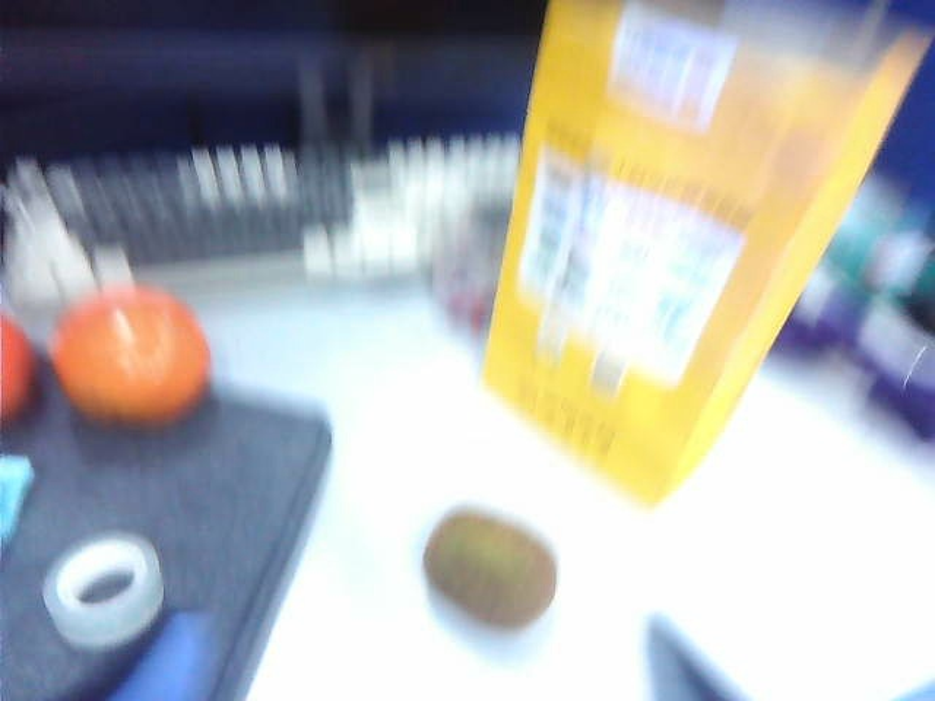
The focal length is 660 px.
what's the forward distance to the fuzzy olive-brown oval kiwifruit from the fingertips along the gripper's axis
17.0 centimetres.

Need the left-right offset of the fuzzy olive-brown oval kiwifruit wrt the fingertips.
Right 0.9 centimetres.

